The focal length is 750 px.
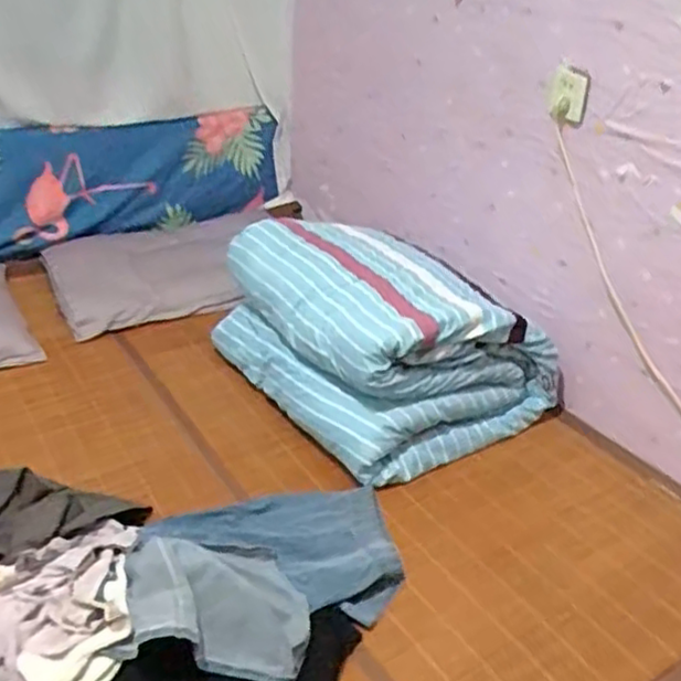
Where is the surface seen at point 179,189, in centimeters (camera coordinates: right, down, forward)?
(-51.7, -48.6, 243.4)

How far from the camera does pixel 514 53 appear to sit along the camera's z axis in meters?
1.518

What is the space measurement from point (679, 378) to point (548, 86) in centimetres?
62.7

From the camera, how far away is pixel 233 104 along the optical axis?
235.5 centimetres

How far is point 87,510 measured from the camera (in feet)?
4.301

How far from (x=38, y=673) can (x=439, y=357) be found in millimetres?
853

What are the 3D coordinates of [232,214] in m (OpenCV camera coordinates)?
(-0.345, -0.403, 2.417)

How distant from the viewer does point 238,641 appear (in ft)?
3.354

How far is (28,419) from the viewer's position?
165.5cm

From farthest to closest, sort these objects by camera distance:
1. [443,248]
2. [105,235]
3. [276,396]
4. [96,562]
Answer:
[105,235], [443,248], [276,396], [96,562]

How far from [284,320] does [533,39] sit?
2.506 ft

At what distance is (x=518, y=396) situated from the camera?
5.286 feet

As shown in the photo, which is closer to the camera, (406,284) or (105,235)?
(406,284)

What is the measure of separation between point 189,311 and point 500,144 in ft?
3.068

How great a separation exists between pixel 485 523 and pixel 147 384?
90.1 centimetres

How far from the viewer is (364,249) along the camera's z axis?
1.710 meters

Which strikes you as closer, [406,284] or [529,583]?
[529,583]

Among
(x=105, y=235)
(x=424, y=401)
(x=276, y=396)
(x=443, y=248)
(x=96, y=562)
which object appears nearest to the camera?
(x=96, y=562)

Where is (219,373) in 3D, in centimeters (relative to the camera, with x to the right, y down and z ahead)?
(-29.9, 8.2, 185.6)

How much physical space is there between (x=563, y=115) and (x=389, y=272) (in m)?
0.475

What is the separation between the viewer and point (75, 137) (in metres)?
2.187

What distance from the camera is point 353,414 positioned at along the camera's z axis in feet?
4.827

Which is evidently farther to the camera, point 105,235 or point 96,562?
point 105,235
